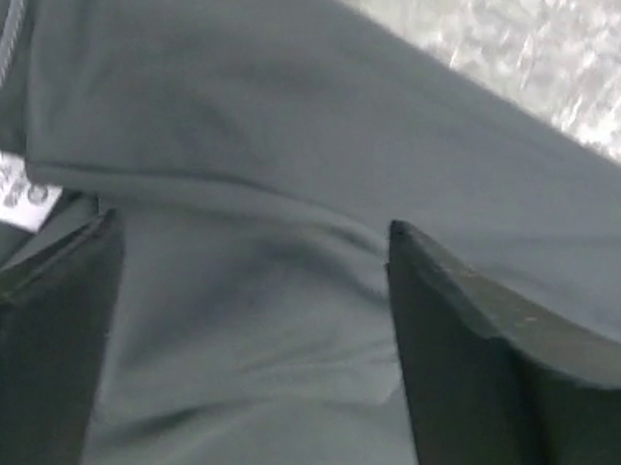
Lateral shift needed to align the end effector with the neck label near (x=5, y=189)? Tell me briefly.
=> Approximately 3.4 in left.
The neck label near (x=5, y=189) — depth? Answer in a sentence.
=> It's 8.5 in away.
